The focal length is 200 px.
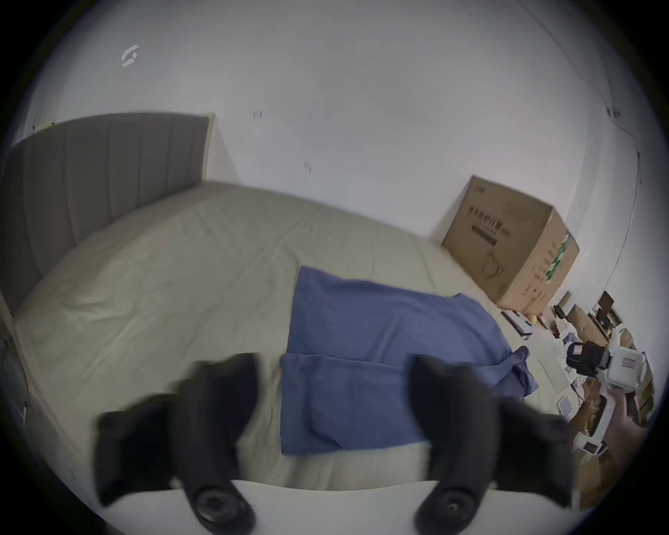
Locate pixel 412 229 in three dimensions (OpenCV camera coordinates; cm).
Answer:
(47.2, -23.7, 112.7)

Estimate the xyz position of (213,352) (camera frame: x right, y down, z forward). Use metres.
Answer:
(-0.163, 0.113, 0.218)

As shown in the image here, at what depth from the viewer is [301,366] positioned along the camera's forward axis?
25.0 cm

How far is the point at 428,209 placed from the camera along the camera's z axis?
1059 mm

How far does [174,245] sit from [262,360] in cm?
34.7

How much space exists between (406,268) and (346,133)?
28.82 inches

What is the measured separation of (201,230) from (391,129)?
965 mm

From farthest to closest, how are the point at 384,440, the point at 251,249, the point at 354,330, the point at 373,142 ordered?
the point at 373,142, the point at 251,249, the point at 354,330, the point at 384,440

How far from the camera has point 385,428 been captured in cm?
19.6

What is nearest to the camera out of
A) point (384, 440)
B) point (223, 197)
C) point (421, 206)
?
point (384, 440)

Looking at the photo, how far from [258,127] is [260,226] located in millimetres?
671

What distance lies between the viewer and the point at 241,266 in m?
0.38

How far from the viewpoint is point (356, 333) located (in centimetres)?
33.2

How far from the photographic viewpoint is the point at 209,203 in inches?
23.52

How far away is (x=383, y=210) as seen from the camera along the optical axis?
3.500 feet

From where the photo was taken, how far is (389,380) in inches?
10.53

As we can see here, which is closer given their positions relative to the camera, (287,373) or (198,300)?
(287,373)

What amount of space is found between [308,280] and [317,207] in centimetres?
57.6

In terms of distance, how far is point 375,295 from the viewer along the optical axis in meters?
0.45

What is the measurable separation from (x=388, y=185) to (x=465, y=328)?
0.83m

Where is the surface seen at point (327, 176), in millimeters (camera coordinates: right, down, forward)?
(-37, -480, 966)

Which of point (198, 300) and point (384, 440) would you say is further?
point (198, 300)
